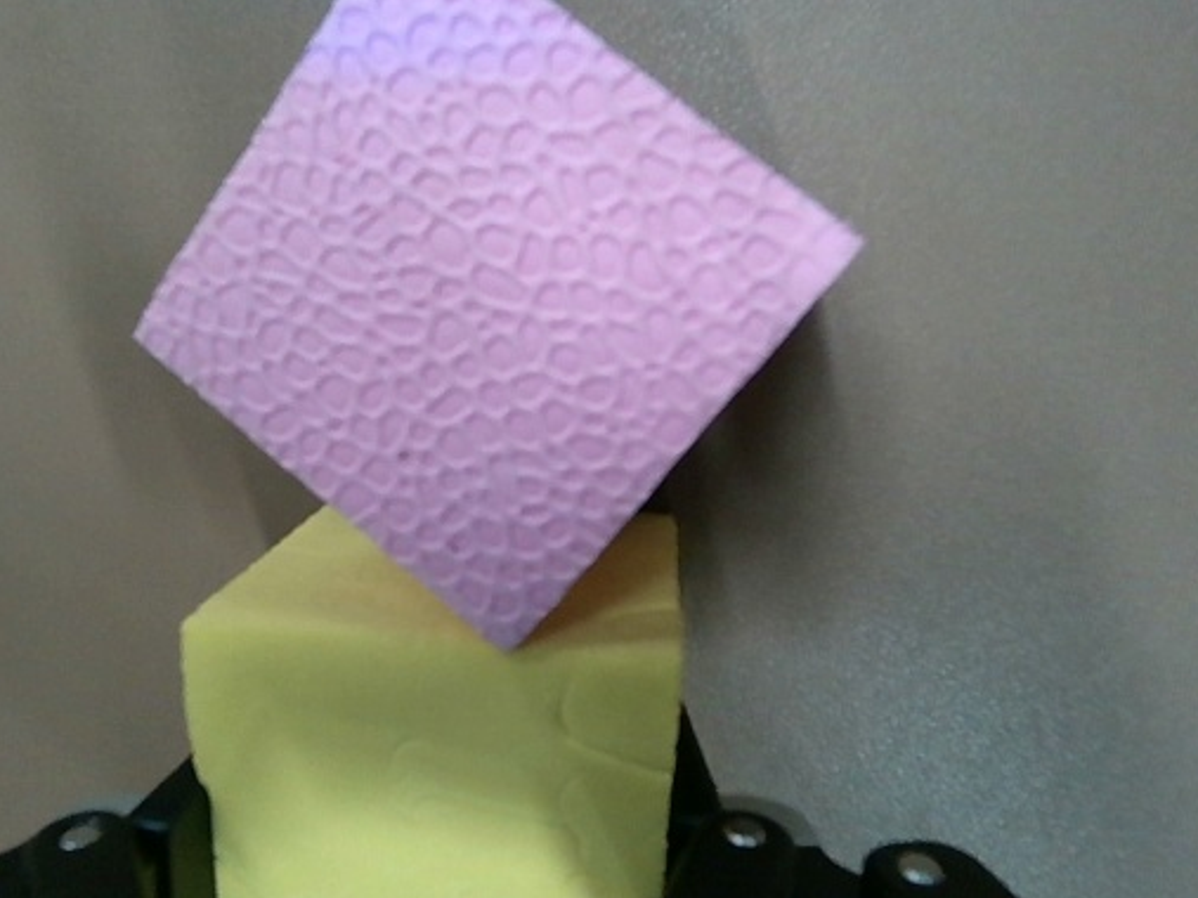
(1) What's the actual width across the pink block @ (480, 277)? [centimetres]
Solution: 5.8
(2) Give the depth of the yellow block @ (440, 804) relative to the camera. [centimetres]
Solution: 11.6
